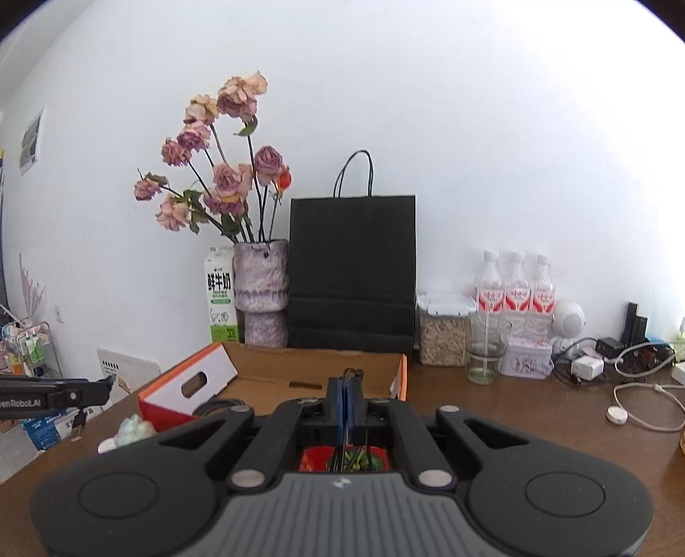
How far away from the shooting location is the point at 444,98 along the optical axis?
56.1cm

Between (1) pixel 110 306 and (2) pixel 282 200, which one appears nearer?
(2) pixel 282 200

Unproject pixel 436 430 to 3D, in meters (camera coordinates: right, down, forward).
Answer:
(0.027, 0.035, 0.084)

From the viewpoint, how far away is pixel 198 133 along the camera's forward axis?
453mm

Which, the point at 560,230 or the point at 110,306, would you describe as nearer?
the point at 560,230

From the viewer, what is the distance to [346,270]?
1.979 ft

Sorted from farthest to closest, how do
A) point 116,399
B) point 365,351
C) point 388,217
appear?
point 116,399, point 365,351, point 388,217

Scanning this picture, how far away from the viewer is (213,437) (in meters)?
0.071

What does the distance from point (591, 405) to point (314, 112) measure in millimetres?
820

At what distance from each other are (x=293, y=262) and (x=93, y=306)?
0.990 m

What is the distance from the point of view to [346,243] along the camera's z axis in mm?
595

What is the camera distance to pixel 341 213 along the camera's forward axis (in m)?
0.588

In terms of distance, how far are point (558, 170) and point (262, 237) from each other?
0.664 m

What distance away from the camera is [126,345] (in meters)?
0.985

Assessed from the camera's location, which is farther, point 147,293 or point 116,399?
point 116,399

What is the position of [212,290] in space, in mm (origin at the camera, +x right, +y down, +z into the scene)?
(-305, -45, 698)

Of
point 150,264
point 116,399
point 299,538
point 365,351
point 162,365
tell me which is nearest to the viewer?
point 299,538

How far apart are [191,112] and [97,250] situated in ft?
2.609

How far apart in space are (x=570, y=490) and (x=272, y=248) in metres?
0.636

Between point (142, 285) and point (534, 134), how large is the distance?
117.7 centimetres

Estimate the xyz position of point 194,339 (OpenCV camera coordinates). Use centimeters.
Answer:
(-44.7, 8.9, 88.0)

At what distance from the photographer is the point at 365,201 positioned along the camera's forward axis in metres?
0.569

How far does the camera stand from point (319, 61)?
1.955 ft
